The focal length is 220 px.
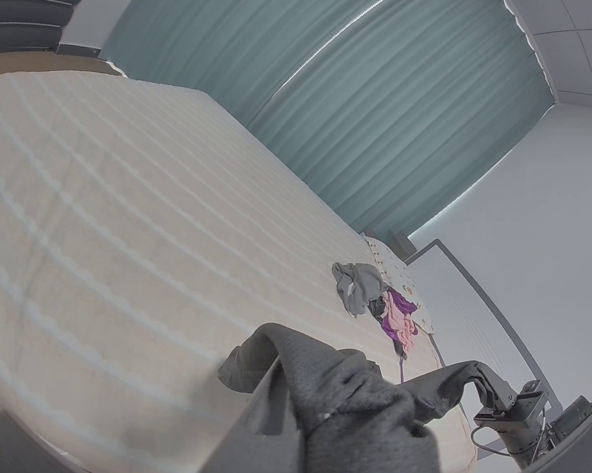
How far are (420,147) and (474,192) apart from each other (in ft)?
2.179

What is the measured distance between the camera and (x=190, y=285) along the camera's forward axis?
331mm

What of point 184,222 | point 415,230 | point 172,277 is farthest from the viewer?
point 415,230

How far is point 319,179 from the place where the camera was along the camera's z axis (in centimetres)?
176.0

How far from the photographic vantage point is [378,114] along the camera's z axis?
1465mm

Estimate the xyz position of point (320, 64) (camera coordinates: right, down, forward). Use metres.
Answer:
(0.160, -1.239, 1.318)

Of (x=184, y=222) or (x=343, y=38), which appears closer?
(x=184, y=222)

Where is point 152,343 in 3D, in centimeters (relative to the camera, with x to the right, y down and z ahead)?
(-18.0, 13.2, 22.8)

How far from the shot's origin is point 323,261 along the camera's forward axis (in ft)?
2.547

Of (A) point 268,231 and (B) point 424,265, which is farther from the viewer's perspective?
(B) point 424,265

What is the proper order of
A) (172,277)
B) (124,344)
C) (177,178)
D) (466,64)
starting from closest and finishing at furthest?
(124,344) → (172,277) → (177,178) → (466,64)

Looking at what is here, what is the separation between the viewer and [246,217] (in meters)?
0.592

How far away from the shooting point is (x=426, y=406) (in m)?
0.163

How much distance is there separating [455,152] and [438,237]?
30.11 inches

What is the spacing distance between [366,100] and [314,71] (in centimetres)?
43.5

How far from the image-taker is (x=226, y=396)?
0.815 ft

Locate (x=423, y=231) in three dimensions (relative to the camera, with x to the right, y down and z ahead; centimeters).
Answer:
(117.5, -5.1, 183.1)

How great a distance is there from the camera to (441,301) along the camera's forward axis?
4.067ft

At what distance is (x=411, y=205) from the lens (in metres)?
1.824

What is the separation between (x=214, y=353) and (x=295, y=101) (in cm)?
166.8

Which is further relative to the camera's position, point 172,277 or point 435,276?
point 435,276

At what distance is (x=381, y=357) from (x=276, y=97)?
1707 millimetres

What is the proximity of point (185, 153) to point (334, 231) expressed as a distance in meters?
0.823
